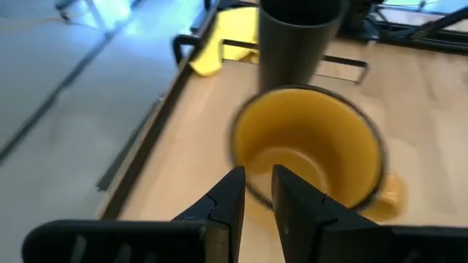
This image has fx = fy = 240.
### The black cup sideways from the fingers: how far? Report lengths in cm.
That's 3.6 centimetres to the right.

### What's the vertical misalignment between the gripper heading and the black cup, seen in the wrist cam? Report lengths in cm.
4.8 centimetres up.

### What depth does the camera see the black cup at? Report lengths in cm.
Around 22.6 centimetres.

